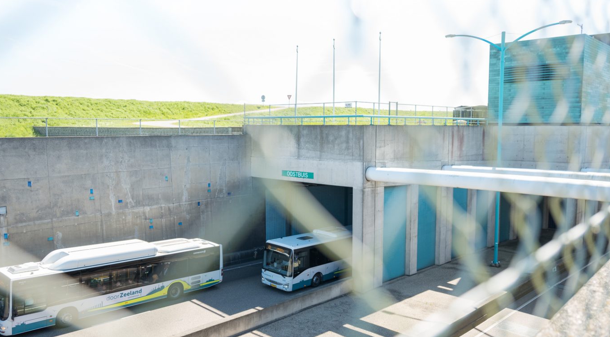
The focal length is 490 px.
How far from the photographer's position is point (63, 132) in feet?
72.8

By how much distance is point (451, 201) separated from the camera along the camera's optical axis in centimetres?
1907

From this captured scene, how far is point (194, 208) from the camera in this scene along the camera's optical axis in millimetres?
19133

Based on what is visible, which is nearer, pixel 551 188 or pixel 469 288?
pixel 551 188

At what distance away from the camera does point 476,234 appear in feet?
67.7

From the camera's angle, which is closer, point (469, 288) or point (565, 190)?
point (565, 190)

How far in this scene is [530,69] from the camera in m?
17.8

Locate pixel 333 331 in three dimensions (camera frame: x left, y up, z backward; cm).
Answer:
(-74, -419, -1242)

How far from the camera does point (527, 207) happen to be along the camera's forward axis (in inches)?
843

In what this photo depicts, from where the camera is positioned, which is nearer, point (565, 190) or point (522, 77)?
point (565, 190)

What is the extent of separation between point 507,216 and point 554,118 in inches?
886

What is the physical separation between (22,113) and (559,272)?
117ft

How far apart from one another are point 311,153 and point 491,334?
16.5 meters

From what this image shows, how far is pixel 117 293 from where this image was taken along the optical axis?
14.1 metres

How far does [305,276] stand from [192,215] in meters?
5.38

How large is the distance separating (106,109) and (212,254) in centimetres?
2584

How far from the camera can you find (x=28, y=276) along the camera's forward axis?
12713mm

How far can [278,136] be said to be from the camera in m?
19.3

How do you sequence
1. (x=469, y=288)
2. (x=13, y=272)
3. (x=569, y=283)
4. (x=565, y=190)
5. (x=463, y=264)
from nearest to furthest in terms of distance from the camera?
(x=569, y=283)
(x=565, y=190)
(x=13, y=272)
(x=469, y=288)
(x=463, y=264)

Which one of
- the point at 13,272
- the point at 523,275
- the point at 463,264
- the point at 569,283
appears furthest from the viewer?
the point at 463,264

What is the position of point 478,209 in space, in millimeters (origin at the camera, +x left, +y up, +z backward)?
(-7479, -1746, -20701)

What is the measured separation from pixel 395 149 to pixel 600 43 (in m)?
14.9

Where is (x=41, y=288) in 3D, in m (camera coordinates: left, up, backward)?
(6.87, -3.13, -12.90)
